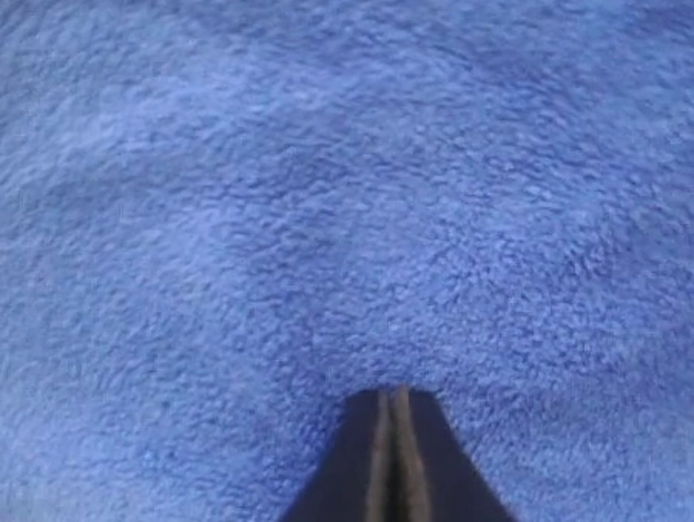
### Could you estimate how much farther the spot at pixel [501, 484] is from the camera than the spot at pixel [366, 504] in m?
0.034 m

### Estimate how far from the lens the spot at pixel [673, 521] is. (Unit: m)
0.120 m

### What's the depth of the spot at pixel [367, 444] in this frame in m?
0.097 m

